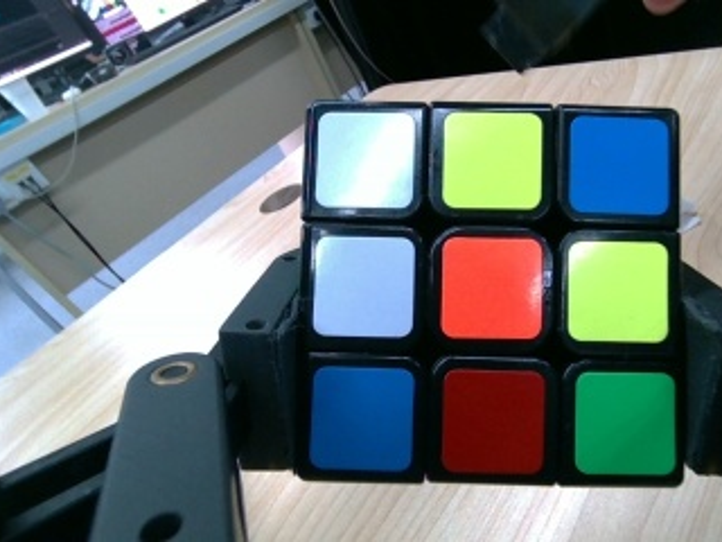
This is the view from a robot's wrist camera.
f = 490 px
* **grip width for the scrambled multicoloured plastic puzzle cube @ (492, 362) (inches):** 2.4
